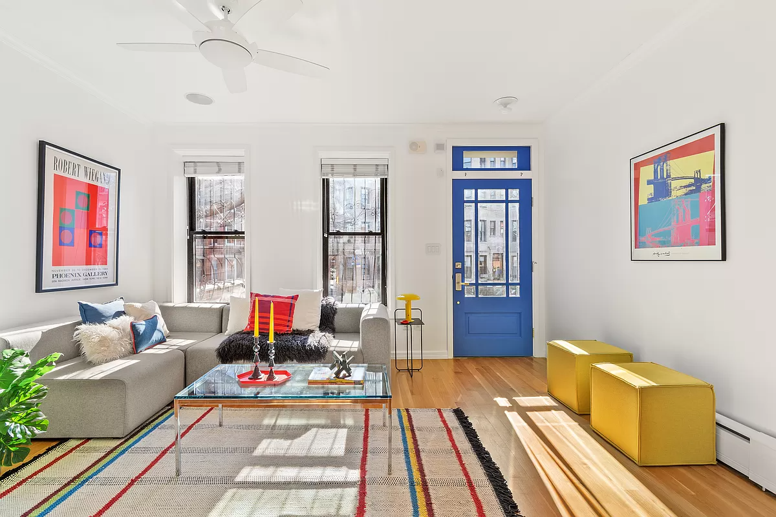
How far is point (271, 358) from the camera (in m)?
2.393
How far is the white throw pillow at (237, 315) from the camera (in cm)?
383.8
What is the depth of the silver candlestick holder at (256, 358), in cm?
240.2
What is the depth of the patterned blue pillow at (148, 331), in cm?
319.7
